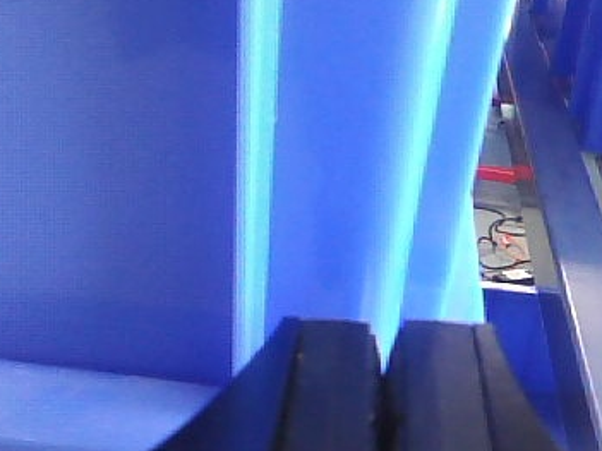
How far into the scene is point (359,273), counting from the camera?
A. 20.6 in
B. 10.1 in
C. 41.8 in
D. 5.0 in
D.
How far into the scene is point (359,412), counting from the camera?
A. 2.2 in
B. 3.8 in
B.
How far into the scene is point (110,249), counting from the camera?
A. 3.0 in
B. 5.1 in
B.
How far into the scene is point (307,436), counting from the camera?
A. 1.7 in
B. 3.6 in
B.
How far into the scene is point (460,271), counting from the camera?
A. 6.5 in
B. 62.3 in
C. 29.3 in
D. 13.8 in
A.
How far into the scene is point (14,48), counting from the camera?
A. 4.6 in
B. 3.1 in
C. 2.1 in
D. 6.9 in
A.
